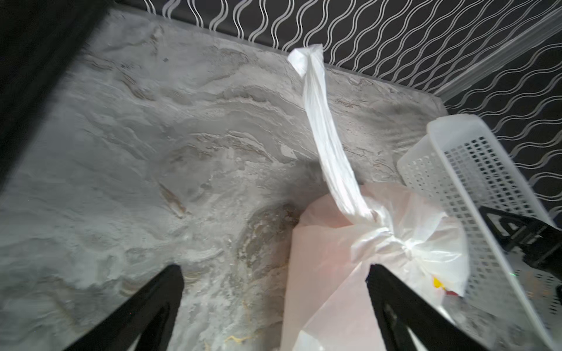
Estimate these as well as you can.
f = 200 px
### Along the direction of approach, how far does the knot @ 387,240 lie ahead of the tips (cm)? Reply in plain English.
Looks like 6.9 cm.

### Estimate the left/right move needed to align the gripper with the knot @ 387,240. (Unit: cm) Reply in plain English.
10.1 cm to the right, more or less.

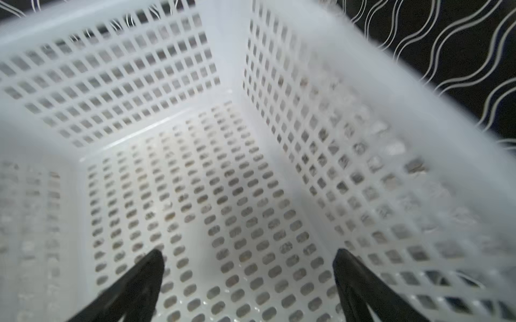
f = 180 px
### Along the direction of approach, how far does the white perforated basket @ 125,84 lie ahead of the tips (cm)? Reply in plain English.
Looks like 15.1 cm.

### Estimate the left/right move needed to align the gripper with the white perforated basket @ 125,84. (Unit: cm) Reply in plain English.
14.1 cm to the left, more or less.

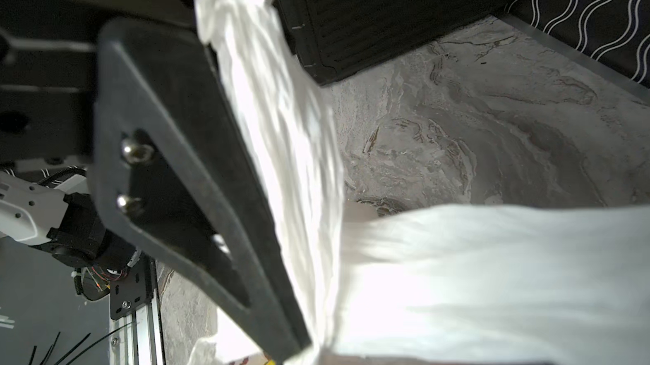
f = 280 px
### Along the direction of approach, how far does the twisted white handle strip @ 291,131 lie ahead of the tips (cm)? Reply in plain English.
Looks like 0.9 cm.

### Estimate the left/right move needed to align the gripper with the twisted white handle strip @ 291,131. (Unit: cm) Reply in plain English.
0.3 cm to the left, more or less.

